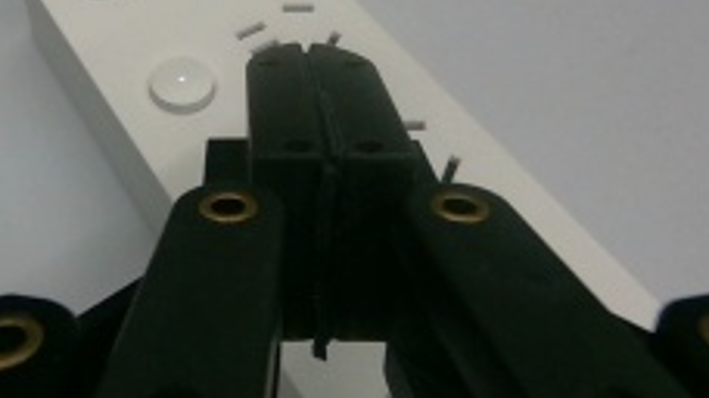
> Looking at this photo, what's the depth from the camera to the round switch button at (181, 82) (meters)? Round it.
Somewhere near 0.15 meters.
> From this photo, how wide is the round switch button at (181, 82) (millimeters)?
I'd say 14 millimeters.
